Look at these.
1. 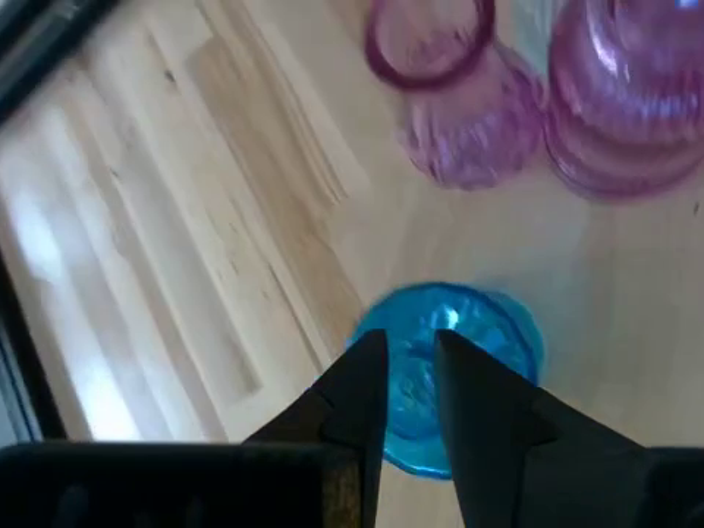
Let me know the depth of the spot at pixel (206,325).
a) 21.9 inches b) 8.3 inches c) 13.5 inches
c
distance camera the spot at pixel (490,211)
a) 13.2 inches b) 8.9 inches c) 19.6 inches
b
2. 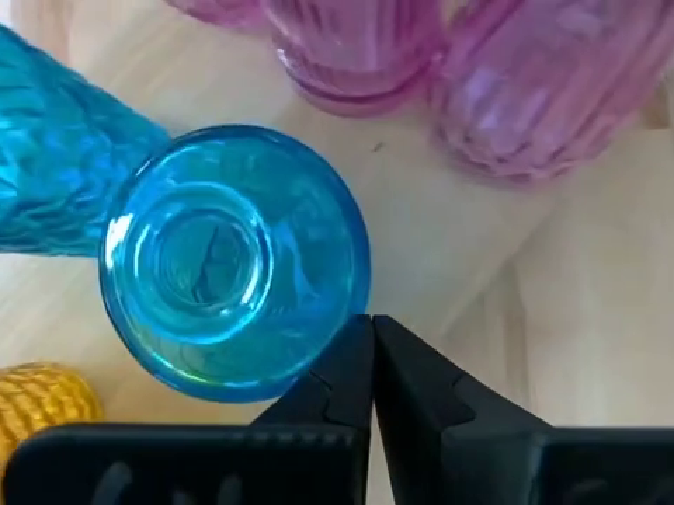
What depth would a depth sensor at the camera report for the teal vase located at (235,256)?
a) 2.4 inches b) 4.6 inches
b
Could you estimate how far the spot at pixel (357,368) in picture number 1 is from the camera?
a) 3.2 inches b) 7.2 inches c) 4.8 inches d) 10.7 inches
a
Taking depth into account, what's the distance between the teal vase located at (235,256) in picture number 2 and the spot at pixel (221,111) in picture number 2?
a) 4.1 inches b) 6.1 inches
a
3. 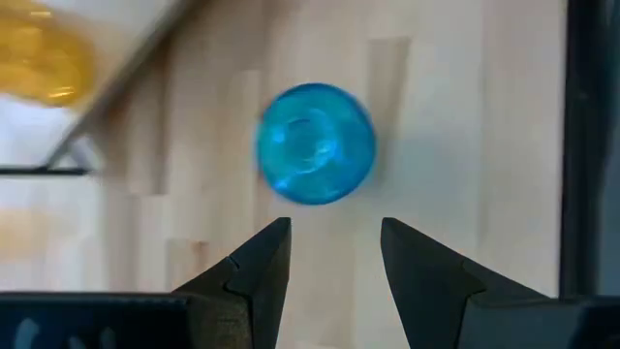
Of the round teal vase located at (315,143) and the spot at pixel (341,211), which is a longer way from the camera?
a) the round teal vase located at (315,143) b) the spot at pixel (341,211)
b
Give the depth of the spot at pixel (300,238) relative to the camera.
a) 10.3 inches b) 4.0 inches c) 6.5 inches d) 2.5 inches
a
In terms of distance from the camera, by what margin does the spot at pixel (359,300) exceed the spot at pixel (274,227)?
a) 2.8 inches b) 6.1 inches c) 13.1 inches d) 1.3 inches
b
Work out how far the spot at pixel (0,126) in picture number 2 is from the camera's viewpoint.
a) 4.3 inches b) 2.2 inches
a
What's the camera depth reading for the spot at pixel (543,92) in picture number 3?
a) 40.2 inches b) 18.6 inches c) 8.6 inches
c
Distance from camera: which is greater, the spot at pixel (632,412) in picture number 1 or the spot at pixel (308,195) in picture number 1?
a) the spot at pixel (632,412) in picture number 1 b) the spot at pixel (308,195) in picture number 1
b
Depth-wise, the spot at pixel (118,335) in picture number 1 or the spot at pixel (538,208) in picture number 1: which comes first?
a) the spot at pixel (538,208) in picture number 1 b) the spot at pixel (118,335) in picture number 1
a
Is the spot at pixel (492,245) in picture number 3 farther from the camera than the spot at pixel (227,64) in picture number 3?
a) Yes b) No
b
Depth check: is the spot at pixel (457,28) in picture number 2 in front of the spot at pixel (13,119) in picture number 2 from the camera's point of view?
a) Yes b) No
b
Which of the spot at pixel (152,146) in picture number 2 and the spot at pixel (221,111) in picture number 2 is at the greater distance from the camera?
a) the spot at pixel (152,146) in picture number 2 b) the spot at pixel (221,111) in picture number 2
b
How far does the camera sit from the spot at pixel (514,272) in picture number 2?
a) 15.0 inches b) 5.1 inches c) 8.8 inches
c
